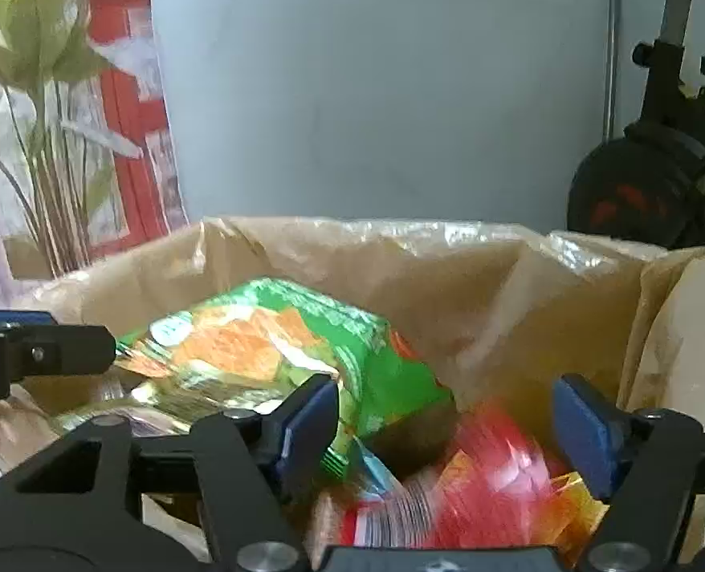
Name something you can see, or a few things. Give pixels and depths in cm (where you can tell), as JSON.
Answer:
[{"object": "bag-lined box", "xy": [674, 343], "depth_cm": 18.4}, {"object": "green chip bag", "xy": [289, 351], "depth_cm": 25.0}, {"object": "red snack packet", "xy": [490, 480]}]

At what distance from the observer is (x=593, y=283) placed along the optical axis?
25.4 cm

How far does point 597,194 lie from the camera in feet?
4.26

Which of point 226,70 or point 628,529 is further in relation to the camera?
point 226,70

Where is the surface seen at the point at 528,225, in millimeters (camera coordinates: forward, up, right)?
(1445, 151, 438)

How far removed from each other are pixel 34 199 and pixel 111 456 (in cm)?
63.2

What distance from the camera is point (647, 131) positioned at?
1088 millimetres

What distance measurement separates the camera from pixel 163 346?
259 millimetres

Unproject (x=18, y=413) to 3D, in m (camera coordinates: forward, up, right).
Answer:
(0.191, -0.048, -0.123)

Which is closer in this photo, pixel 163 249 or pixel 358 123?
pixel 163 249

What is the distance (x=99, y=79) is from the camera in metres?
0.67

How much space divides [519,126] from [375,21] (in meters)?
0.44

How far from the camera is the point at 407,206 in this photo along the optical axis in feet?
4.26

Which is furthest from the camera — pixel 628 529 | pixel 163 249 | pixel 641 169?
pixel 641 169

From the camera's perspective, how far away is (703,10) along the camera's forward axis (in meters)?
1.12

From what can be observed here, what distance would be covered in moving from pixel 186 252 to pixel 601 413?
300 mm

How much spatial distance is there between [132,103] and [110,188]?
0.11 meters

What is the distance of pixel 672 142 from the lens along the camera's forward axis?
1.04 meters
